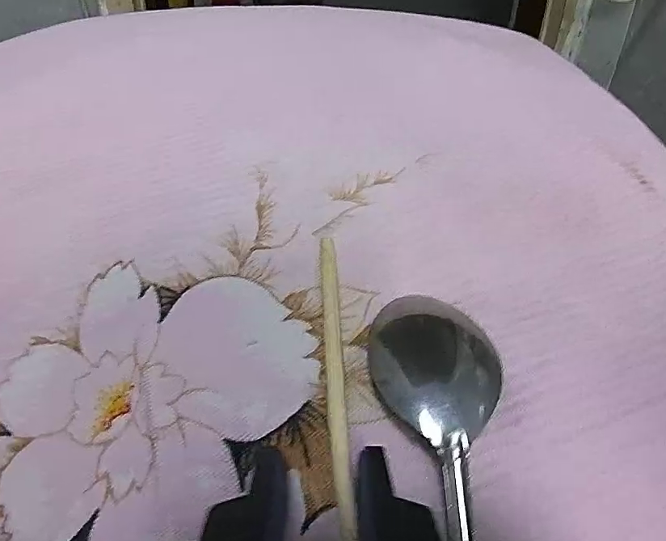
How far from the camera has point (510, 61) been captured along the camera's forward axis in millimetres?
283

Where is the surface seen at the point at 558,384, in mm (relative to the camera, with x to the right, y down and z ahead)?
(67, 32, 133)

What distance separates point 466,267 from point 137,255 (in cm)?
11.0

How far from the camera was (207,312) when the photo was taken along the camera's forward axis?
0.144 metres

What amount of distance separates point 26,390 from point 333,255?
0.106 metres

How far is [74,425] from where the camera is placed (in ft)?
0.387

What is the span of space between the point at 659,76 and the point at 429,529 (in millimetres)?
884

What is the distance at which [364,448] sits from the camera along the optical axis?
0.370 feet

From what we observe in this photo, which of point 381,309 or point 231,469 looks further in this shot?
point 381,309

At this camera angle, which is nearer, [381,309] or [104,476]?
[104,476]

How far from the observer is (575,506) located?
0.356 feet

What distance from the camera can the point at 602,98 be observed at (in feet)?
0.869

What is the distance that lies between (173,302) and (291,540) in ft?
0.258

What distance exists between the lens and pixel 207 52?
0.259 m

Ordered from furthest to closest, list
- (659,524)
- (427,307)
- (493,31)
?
(493,31), (427,307), (659,524)

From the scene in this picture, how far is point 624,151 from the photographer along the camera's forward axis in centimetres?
22.0

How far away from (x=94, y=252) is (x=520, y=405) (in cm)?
14.6

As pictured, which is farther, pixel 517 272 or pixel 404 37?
pixel 404 37

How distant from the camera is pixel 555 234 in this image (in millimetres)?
175

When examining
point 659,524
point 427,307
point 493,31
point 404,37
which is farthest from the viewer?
point 493,31

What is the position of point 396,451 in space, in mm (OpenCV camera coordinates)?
(17, 46, 120)

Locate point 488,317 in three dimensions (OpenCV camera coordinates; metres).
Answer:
(0.048, 0.014, 0.149)

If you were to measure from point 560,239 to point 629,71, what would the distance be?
80.6 cm
